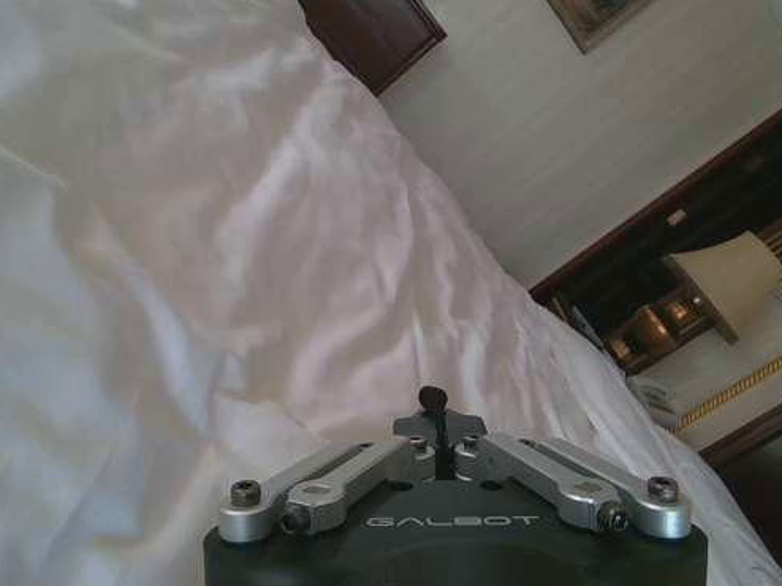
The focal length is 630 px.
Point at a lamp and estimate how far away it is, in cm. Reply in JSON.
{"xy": [733, 274], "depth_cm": 234.9}
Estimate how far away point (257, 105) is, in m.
0.680
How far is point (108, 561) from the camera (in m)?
0.224
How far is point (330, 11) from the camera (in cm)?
269.1
